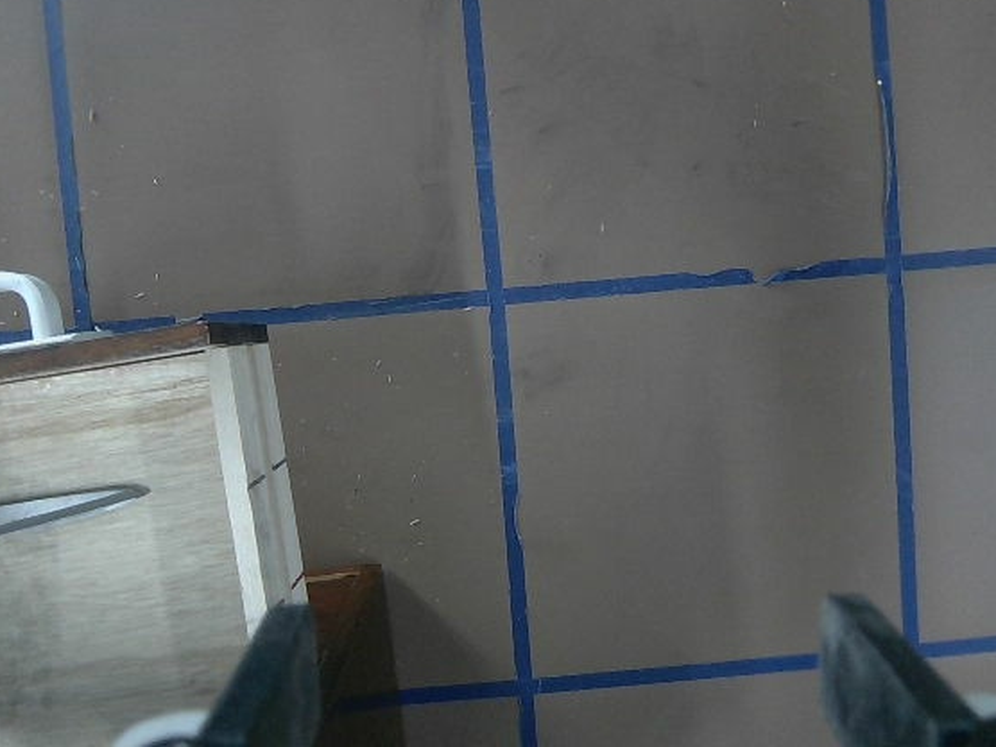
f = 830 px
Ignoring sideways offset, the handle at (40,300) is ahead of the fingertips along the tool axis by 28.5 centimeters.
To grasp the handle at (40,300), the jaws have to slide left.
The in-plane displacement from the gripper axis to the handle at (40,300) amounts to 26.0 centimeters to the left and 3.9 centimeters up.
